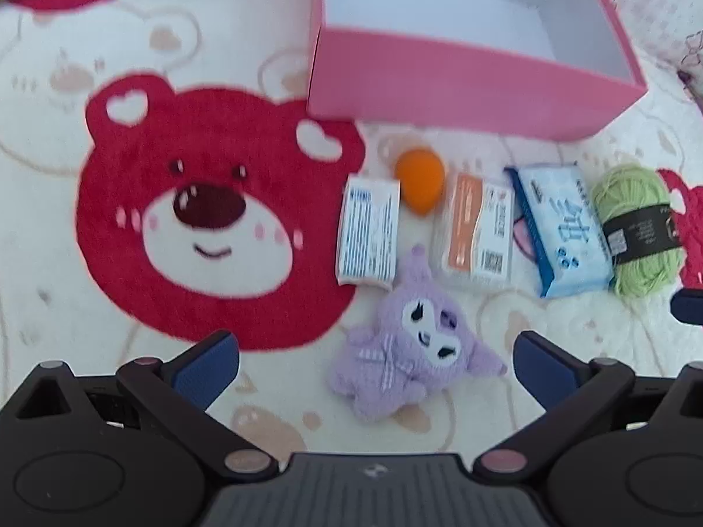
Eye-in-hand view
Suppose the wrist-camera picture is spun 180 degrees. Of the orange-white packet at column 477, row 237 or the purple plush, which ends up closer to the image's top?
the purple plush

If a loop walks image rows from top to bottom, which of the white-blue packet at column 369, row 235 or the purple plush does it hit first?
the white-blue packet

Scanning the photo from the right edge inward, does the blue tissue pack show up earlier than the purple plush?
yes

Passing an item from the spot of the white-blue packet at column 369, row 235 to the spot of the orange-white packet at column 477, row 237, which image direction does it move: right or left?
right

